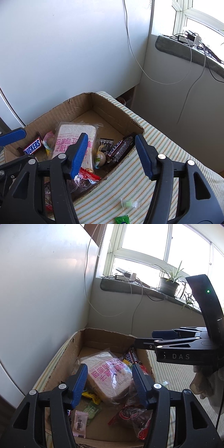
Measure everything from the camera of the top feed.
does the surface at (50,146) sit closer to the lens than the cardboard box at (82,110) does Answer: yes
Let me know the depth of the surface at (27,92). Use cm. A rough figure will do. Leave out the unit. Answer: 20
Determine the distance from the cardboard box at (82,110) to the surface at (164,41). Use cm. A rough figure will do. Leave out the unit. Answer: 47
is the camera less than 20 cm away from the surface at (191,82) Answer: no
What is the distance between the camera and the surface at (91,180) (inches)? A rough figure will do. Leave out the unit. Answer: 5
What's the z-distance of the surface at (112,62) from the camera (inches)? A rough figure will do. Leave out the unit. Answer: 14
